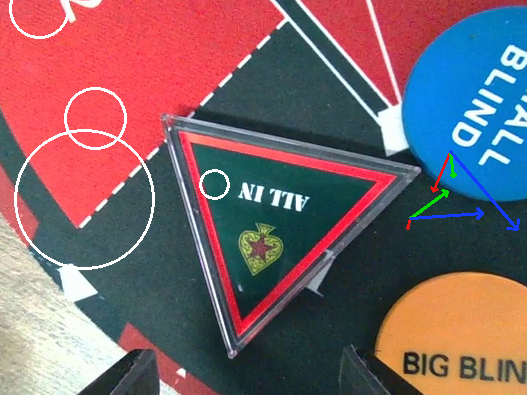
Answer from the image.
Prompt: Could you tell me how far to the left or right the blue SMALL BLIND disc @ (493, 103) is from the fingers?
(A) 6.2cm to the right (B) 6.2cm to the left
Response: (A)

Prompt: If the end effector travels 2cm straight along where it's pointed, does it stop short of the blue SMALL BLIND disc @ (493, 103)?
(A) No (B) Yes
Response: (B)

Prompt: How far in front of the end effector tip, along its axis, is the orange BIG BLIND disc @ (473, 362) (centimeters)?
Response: 0.6cm

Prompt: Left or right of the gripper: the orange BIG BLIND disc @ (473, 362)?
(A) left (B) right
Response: (B)

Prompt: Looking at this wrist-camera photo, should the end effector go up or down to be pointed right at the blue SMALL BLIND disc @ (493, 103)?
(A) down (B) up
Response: (B)

